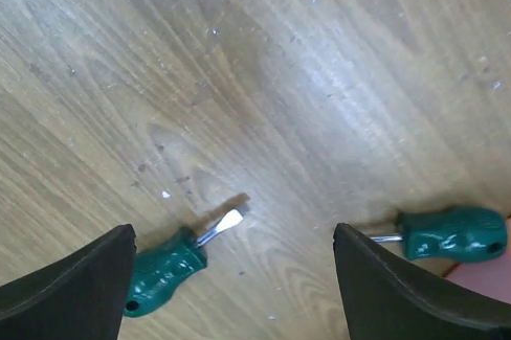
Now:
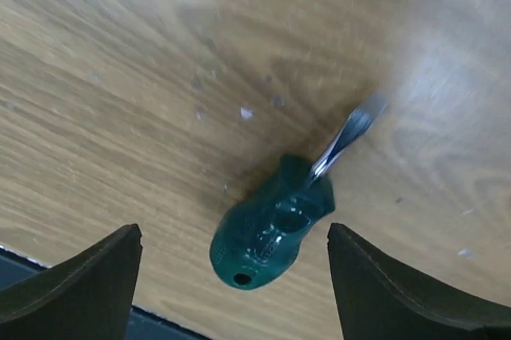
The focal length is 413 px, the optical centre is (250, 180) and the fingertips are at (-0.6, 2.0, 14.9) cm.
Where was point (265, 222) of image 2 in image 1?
[161, 265]
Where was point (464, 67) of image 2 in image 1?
[292, 200]
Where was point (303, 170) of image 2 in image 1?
[192, 238]
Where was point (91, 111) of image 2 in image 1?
[55, 163]
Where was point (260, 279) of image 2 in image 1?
[142, 310]
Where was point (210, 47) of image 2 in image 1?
[159, 150]
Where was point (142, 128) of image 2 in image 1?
[89, 185]
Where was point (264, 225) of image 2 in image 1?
[159, 267]
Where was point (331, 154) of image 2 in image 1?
[211, 233]
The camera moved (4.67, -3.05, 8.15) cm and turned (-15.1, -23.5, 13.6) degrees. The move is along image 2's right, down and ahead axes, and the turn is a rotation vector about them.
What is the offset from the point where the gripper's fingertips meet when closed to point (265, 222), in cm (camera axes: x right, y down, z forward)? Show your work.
Same point in image 1: (161, 265)
Lens distortion: small
Corrected for the turn = (161, 265) rotated by (15.1, 23.5, -13.6) degrees = (342, 152)
Shift in x = 342 - 265 = 77 px
Pixels from centre = 342 - 250 = 92 px
Depth = (focal length × move right - pixels from centre × move ahead) / shift = (413 × 4.67 - 92 × 8.15) / 77 = (1928.71 - 749.8) / 77 = 1178.91 / 77 = 15.3 cm
Right of the camera = (x - centre x) × depth / focal length = (265 - 250) × 15.3 / 413 = 0.6 cm
Down from the camera = (y - centre y) × depth / focal length = (222 - 180) × 15.3 / 413 = 1.6 cm
Offset = (right, down, depth) - fingertips = (0.6, 1.6, 15.3) - (-0.6, 2.0, 14.9) = (1.2, -0.4, 0.4) cm
Between the fingers? maybe
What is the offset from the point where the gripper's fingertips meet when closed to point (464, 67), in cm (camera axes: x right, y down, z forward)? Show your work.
Same point in image 1: (292, 200)
Lens distortion: small, but the shift is too small to rely on once the turn is undone
Estimated depth ≈ 13.0 cm
Right of the camera = (x - centre x) × depth / focal length = (464 - 250) × 13.0 / 413 = 6.7 cm
Down from the camera = (y - centre y) × depth / focal length = (67 - 180) × 13.0 / 413 = -3.6 cm
Offset = (right, down, depth) - fingertips = (6.7, -3.6, 13.0) - (-0.6, 2.0, 14.9) = (7.3, -5.6, -1.9) cm
Between the fingers? no
